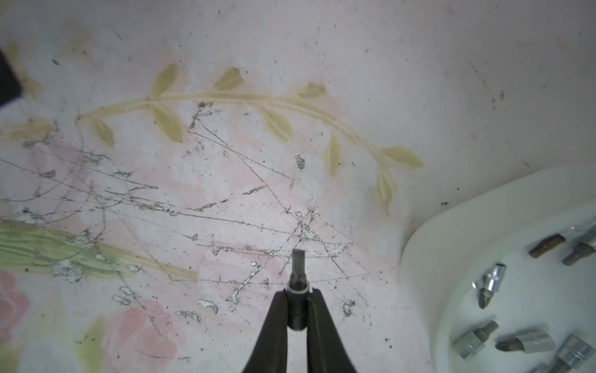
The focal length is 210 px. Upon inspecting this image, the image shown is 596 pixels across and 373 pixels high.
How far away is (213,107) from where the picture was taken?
146mm

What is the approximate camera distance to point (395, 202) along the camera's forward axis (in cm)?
14.8

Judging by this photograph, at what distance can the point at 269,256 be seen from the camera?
0.158 meters

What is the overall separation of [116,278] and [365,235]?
20.0 cm

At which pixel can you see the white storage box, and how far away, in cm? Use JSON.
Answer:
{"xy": [451, 242], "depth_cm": 10.8}

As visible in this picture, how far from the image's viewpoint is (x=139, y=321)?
173 millimetres

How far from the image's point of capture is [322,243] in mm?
155

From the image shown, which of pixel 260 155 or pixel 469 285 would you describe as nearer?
pixel 469 285

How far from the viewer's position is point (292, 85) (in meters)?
0.141

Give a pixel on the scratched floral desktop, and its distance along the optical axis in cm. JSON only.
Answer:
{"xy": [226, 194], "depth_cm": 15.4}

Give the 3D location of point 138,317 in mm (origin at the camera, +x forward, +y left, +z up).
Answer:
(172, 130, -104)

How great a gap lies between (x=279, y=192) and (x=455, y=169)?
12.2 centimetres

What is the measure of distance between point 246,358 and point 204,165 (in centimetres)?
15.0

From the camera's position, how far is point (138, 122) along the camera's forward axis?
150 millimetres

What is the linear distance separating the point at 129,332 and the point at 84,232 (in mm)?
85

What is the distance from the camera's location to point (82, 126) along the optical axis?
0.153m

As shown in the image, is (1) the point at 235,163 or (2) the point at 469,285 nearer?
(2) the point at 469,285

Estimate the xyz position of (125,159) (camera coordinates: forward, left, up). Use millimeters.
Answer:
(155, 126, 15)

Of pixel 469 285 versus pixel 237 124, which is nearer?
pixel 469 285
